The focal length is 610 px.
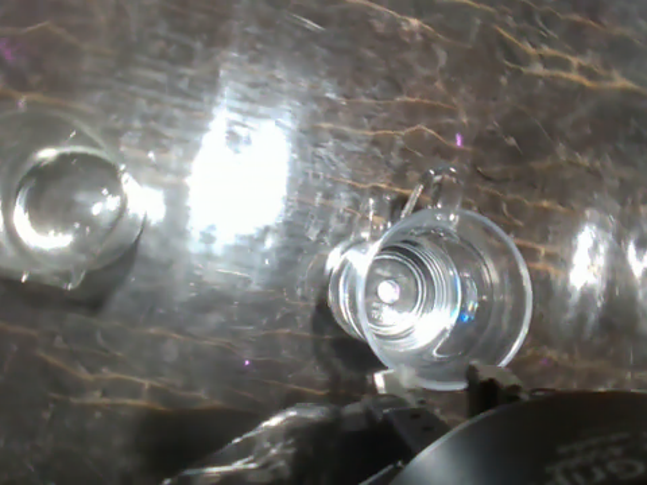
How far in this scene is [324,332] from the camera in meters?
0.420

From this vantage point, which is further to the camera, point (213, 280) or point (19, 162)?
point (213, 280)

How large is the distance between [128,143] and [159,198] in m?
0.041

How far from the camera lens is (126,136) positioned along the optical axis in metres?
0.403

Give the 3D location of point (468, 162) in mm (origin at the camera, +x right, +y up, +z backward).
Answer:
(106, 59, -446)

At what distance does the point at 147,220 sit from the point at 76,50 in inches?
4.65

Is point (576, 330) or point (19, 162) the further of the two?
point (576, 330)

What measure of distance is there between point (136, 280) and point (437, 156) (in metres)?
0.226

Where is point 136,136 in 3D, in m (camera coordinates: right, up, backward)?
(-0.122, 0.069, -0.405)

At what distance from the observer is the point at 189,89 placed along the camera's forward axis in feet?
1.353

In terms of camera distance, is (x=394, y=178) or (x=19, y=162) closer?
(x=19, y=162)

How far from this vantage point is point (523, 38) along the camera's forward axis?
0.460 m

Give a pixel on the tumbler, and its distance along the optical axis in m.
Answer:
(438, 297), 0.401 m

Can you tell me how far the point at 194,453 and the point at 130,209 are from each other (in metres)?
0.164

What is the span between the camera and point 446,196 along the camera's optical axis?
44.2 centimetres

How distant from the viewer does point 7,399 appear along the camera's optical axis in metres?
0.382

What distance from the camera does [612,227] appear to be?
466 millimetres

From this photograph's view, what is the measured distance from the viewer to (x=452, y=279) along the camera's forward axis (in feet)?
1.260

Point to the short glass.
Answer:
[39, 202]
